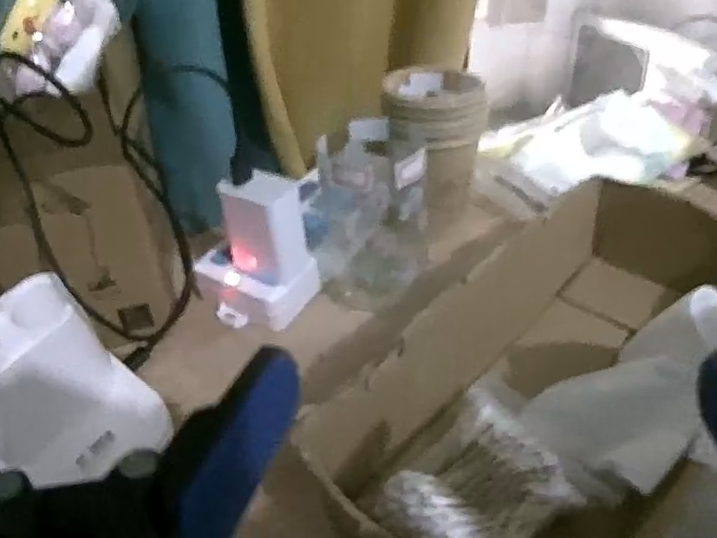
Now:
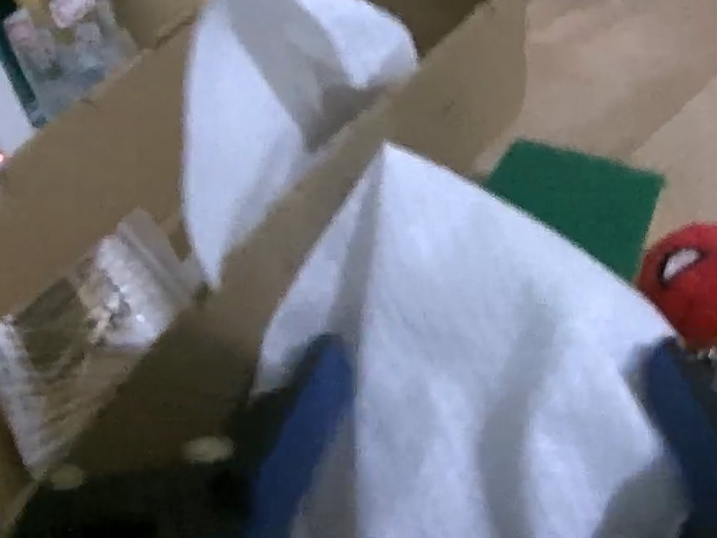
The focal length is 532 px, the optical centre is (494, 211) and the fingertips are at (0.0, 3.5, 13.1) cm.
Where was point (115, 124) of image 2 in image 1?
[477, 302]
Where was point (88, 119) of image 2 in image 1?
[463, 296]
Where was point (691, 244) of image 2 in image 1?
out of view
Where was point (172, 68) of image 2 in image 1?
[526, 260]
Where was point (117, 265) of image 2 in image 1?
[519, 432]
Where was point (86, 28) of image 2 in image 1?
[415, 191]
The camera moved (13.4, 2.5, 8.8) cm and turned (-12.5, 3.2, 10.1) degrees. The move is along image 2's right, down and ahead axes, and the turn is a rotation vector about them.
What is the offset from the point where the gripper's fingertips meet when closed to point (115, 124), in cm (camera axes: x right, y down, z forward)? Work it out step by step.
In image 1: (477, 302)
Lens distortion: too large to triangulate
Depth ≈ 17.2 cm
Right of the camera ≈ -15.2 cm
Down from the camera ≈ -3.5 cm
From the fingertips = (right, down, depth) - fingertips = (-15.2, -3.5, 17.2) - (0.0, 3.5, 13.1) = (-15.2, -7.0, 4.1) cm
Between the fingers? no
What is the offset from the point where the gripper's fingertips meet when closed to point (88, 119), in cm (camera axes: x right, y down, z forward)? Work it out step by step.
In image 1: (463, 296)
Lens distortion: too large to triangulate
Depth ≈ 16.0 cm
Right of the camera ≈ -15.8 cm
Down from the camera ≈ -3.6 cm
From the fingertips = (right, down, depth) - fingertips = (-15.8, -3.6, 16.0) - (0.0, 3.5, 13.1) = (-15.8, -7.1, 2.9) cm
Between the fingers? no
